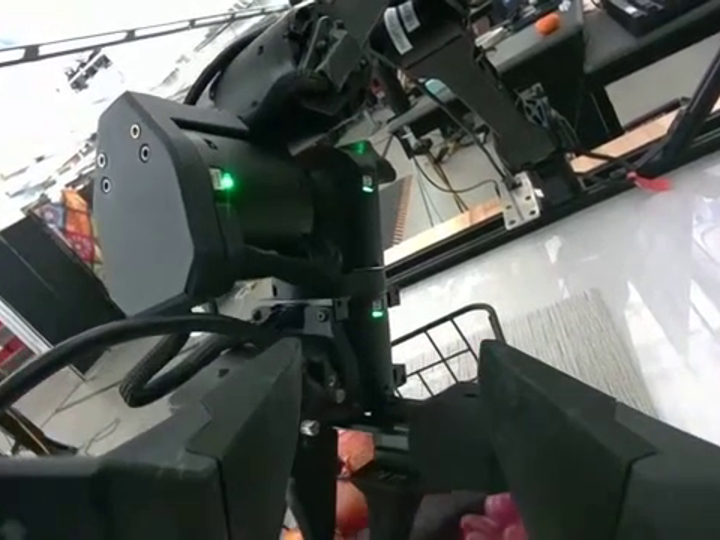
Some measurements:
which of the point at (501, 272) and the point at (555, 375) does the camera see from farther away
Answer: The more distant is the point at (501, 272).
Estimate the camera's range to the point at (287, 234). (in millimeters)
Answer: The depth is 198 millimetres.
Estimate the distance from the camera to the point at (249, 218). (in millimeters)
Answer: Depth: 177 millimetres.
